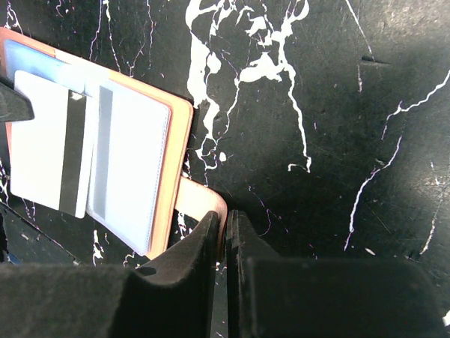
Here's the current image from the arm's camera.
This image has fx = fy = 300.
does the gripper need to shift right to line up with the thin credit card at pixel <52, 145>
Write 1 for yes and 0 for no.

0

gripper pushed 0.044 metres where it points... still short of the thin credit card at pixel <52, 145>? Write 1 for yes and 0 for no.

1

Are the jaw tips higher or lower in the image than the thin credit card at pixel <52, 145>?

lower

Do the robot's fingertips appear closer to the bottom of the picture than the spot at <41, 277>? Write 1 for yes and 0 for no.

0

